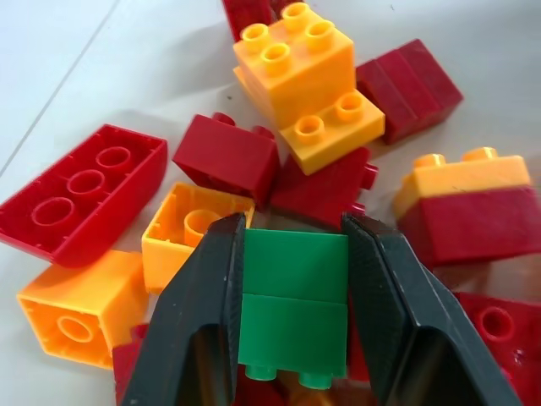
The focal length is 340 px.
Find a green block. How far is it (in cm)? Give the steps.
Position in the image: (293, 313)
Opposite edges: (290, 370), (297, 300)
Size in the image = √((297 - 290)² + (370 - 300)²) = 70 px
True size ≈ 1.8 cm
Distance = focal length × true size / size in the image = 340 × 1.8 / 70 = 8.7 cm
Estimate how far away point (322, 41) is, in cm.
10.7
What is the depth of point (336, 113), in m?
0.119
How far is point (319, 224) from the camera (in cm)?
12.2
